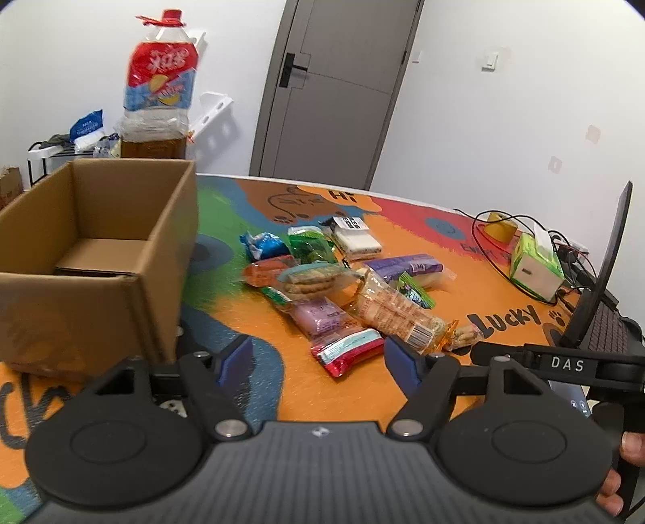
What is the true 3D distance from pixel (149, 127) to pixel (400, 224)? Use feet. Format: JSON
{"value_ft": 1.5}
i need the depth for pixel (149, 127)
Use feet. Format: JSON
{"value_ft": 1.1}
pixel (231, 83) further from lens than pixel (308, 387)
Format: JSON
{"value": true}
